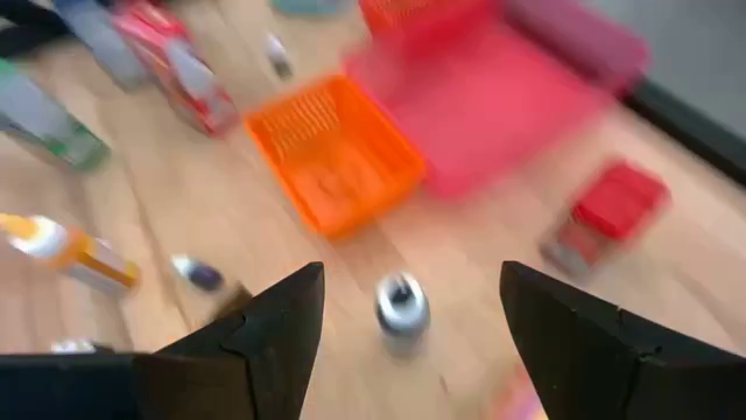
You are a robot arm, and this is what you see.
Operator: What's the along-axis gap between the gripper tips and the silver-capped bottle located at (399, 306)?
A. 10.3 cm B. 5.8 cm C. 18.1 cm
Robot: A
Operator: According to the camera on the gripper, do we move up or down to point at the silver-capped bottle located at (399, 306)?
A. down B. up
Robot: A
